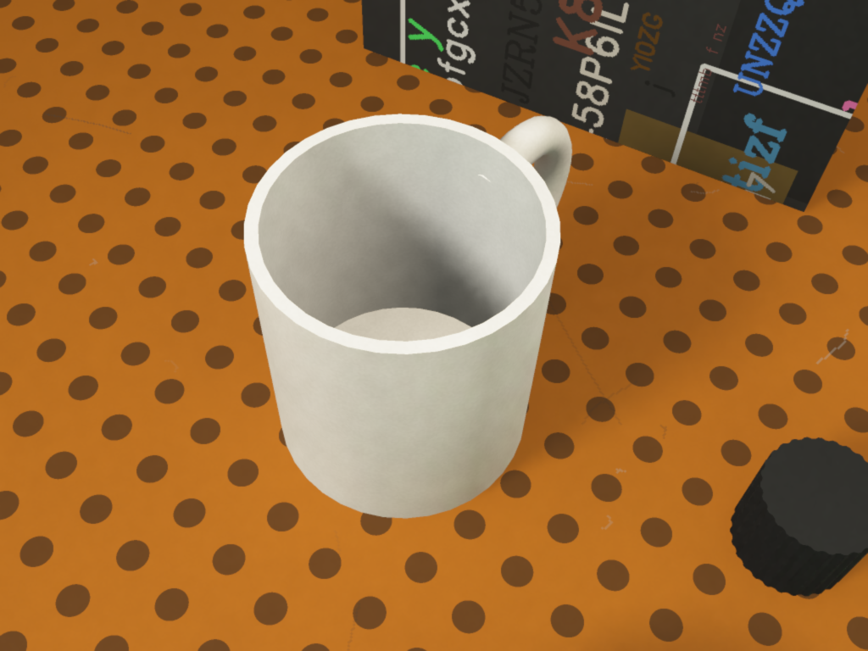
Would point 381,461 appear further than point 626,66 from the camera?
No

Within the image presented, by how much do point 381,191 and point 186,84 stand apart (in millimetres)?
136

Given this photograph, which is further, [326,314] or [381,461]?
[326,314]

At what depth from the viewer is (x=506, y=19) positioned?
1.046 feet

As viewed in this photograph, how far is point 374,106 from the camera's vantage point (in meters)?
0.34

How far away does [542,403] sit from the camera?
27.4 centimetres

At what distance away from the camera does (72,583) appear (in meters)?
0.24

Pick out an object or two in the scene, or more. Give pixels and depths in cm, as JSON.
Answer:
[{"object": "cap", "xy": [804, 517], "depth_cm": 22.7}]

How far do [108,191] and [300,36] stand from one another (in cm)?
9.8

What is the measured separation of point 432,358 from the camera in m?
0.19

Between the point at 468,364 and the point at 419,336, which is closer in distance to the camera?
the point at 468,364

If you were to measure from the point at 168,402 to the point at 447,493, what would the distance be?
84mm

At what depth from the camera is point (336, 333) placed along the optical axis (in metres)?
0.19

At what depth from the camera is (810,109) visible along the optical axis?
28.9 centimetres

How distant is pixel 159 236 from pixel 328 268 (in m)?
0.07

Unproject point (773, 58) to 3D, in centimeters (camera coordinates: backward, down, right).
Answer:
(-28.3, -7.7, 9.8)

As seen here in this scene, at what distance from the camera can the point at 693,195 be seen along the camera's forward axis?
12.68 inches

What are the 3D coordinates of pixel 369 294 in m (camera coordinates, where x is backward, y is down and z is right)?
(-0.279, -0.009, -0.019)
